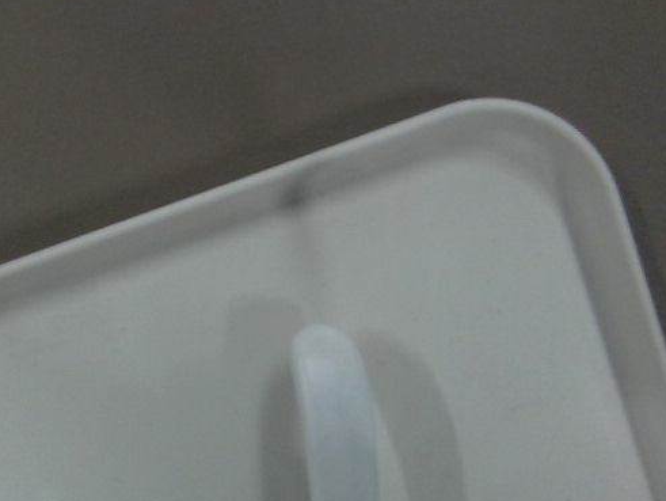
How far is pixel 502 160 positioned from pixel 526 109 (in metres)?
0.015

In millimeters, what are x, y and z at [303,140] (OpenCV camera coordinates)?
(-8, -29, 165)

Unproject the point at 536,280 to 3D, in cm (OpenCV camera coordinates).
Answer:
(5.4, 0.8, 17.2)

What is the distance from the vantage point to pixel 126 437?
0.536 ft

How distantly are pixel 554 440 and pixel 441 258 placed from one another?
0.191ft

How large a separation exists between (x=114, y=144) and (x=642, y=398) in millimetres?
155

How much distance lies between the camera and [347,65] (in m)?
0.165

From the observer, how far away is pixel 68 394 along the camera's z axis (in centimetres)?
16.1

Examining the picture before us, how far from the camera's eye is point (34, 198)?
15.9cm

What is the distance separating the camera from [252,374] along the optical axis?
166mm

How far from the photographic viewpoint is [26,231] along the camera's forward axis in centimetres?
15.9

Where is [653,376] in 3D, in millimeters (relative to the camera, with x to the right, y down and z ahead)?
(85, 33, 172)

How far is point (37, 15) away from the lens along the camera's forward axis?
0.513 ft

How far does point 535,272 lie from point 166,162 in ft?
0.335

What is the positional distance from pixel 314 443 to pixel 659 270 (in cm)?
10.5

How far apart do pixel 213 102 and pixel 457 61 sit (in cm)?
6.5

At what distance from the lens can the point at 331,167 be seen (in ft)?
0.529

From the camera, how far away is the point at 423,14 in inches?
6.54
